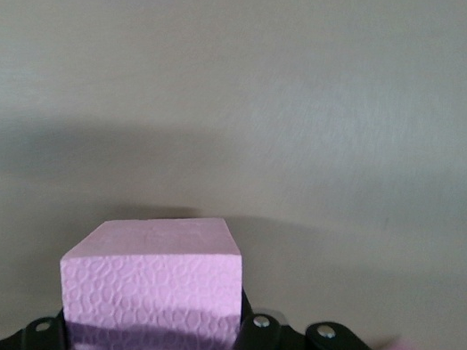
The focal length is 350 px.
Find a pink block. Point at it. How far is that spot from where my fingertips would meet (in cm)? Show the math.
Where the fingertips would meet: pixel (162, 287), depth: about 16.4 cm
Pink block: pixel (151, 287), depth: about 10.8 cm
Ahead = object depth - fingertip depth = 10.8 - 16.4 = -5.6 cm
Right of the fingertips: about 0.0 cm
Down from the fingertips: about -2.0 cm
Straight-line distance = sqrt(ahead^2 + right^2 + down^2) = sqrt((-5.6)^2 + 0.0^2 + (-2.0)^2) = 5.9 cm
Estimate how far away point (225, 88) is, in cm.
19.3
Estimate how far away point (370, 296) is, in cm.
19.9
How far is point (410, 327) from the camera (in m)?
0.200
